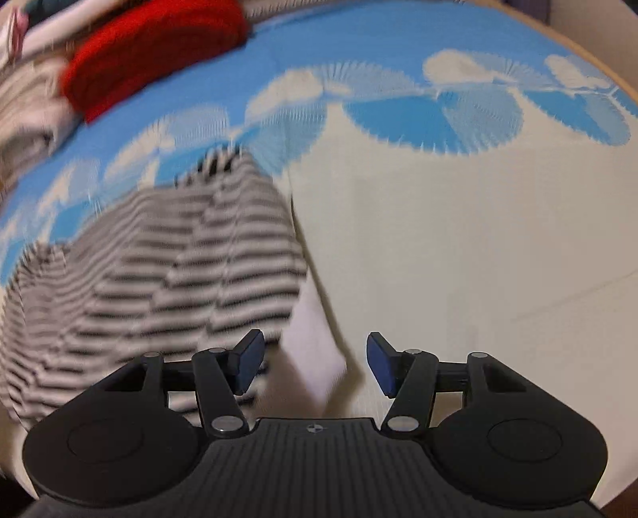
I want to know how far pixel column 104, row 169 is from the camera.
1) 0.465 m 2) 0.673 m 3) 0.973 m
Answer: 1) 0.465 m
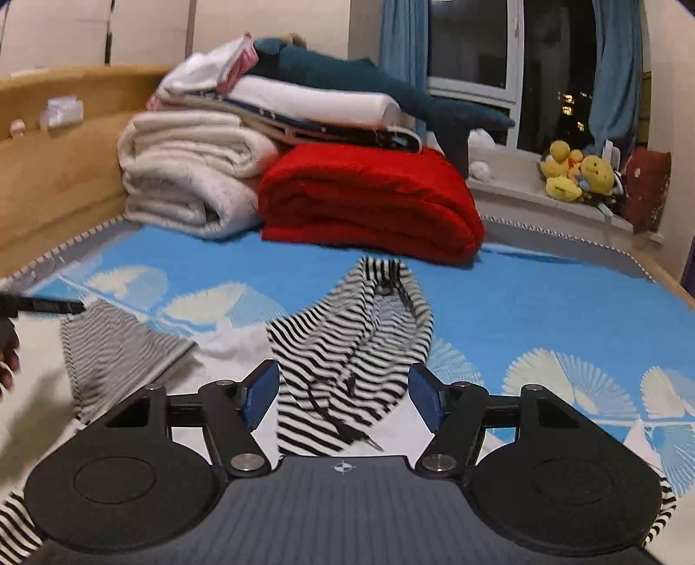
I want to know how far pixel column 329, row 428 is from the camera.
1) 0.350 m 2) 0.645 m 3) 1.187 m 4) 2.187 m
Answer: 1) 0.350 m
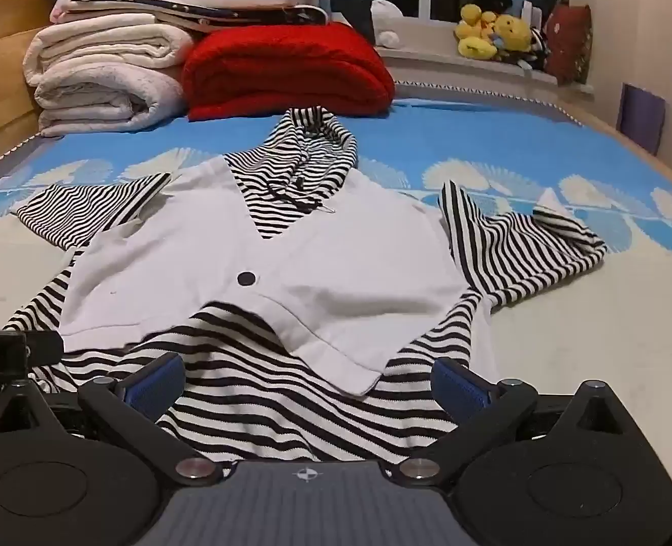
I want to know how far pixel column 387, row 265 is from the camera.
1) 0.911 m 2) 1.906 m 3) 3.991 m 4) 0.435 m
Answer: 4) 0.435 m
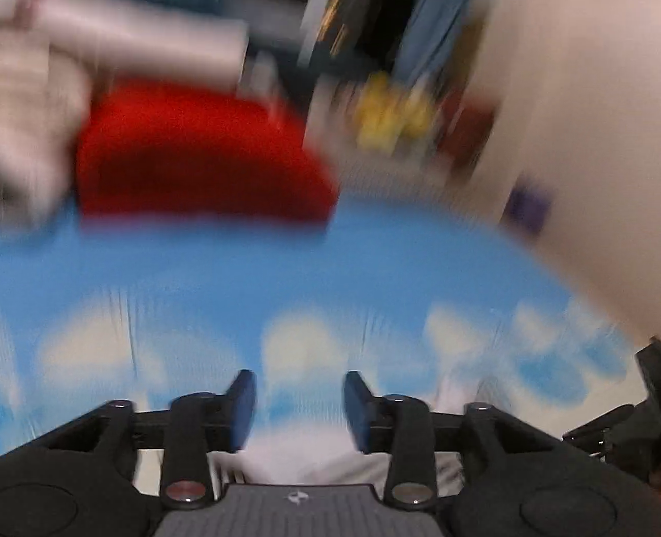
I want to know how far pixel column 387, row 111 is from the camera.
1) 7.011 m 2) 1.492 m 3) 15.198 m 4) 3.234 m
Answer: 2) 1.492 m
